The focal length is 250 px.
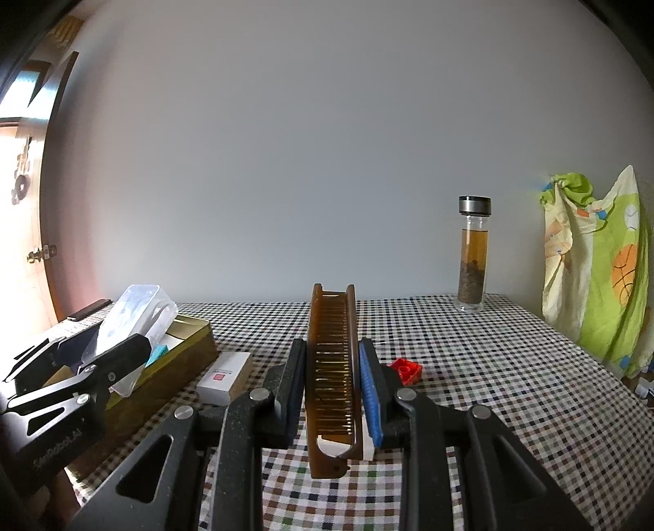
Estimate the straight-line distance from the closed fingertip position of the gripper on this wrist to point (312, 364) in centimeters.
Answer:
2.3

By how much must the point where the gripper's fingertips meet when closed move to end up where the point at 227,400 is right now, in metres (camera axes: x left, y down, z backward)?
(0.107, 0.087, -0.093)

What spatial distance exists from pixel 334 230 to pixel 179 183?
15.60 inches

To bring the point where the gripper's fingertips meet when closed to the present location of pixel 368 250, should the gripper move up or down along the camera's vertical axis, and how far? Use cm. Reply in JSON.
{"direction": "up", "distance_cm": 9.9}

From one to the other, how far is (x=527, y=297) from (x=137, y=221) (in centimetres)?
106.1

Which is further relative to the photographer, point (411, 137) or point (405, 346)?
point (411, 137)

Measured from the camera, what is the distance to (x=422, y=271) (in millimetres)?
511

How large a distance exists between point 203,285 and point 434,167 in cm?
58.9

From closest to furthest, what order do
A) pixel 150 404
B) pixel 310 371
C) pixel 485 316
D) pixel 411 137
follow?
pixel 310 371 → pixel 150 404 → pixel 485 316 → pixel 411 137

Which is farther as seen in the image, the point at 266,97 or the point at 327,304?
the point at 266,97

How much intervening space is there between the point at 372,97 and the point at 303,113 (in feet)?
0.494

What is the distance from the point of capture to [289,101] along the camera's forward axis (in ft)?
1.420

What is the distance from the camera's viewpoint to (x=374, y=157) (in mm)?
458

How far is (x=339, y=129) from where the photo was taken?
44.6cm

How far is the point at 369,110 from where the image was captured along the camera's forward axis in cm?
42.9

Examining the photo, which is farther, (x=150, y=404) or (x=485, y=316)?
(x=485, y=316)

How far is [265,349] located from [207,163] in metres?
0.433

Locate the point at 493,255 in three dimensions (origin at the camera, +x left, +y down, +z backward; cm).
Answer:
(-37.7, -5.9, -48.7)

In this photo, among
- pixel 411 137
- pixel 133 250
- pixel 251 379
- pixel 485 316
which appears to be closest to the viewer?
pixel 251 379

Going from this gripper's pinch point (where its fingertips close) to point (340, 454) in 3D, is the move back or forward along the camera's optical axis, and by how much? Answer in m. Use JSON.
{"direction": "back", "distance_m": 0.046}

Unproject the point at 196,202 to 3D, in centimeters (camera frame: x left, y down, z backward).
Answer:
(30.9, -18.2, -50.4)

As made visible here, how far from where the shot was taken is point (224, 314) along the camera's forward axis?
0.477m

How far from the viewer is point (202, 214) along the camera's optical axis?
0.510 metres

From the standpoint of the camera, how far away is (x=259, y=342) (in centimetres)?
37.0

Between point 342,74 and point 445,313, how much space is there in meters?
0.544

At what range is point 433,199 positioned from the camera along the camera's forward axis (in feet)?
1.544

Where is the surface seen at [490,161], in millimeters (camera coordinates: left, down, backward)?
(-362, -269, -433)
